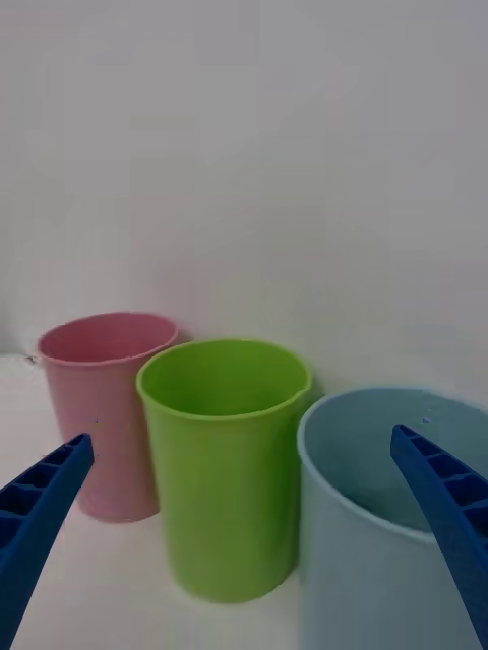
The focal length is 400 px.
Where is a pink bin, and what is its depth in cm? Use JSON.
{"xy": [97, 407], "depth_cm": 43.0}
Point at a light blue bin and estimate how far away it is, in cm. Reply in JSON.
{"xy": [371, 555], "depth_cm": 22.9}
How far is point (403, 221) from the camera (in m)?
0.323
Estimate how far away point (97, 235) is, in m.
0.597
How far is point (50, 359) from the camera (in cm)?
42.2
